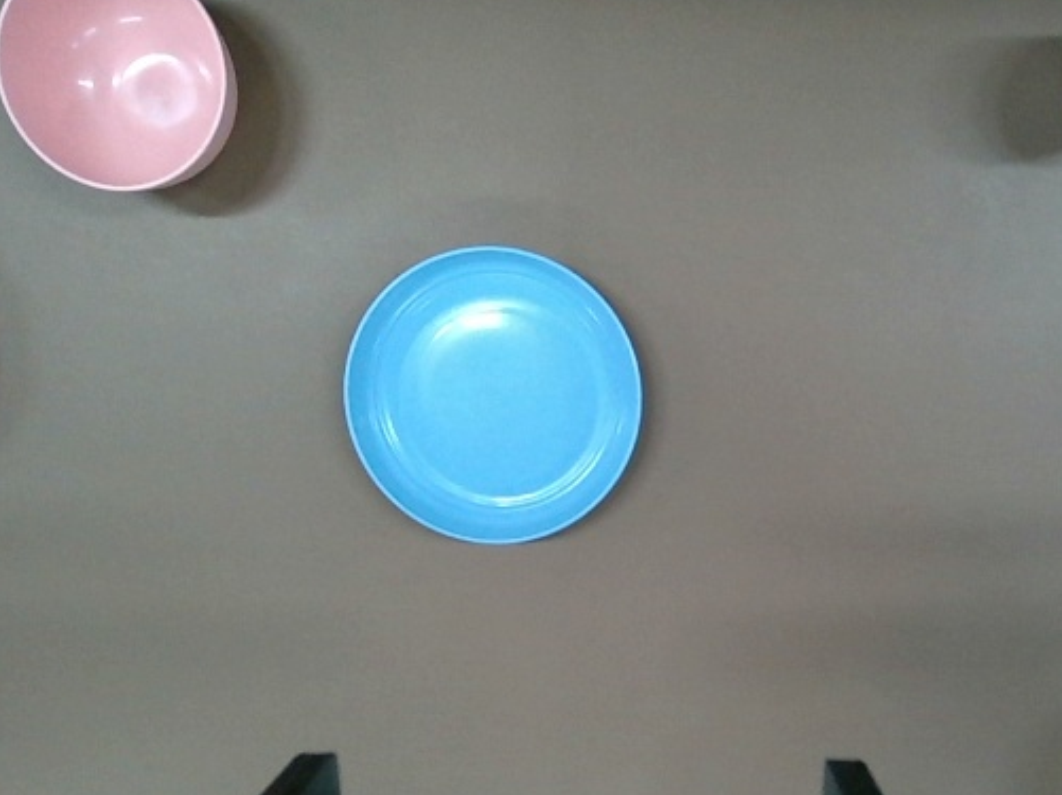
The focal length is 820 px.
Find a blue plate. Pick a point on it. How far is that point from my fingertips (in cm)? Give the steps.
Where the fingertips would meet: pixel (589, 779), depth ≈ 16.4 cm
Blue plate: pixel (494, 393), depth ≈ 56.5 cm
Forward = object depth - fingertip depth = 56.5 - 16.4 = 40.1 cm
Right of the fingertips ≈ -9.1 cm
Down from the fingertips ≈ -12.0 cm
Straight-line distance = sqrt(forward^2 + right^2 + down^2) = sqrt(40.1^2 + (-9.1)^2 + (-12.0)^2) = 42.8 cm
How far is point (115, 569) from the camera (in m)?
0.591
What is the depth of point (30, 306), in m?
0.558
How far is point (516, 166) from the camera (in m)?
0.546
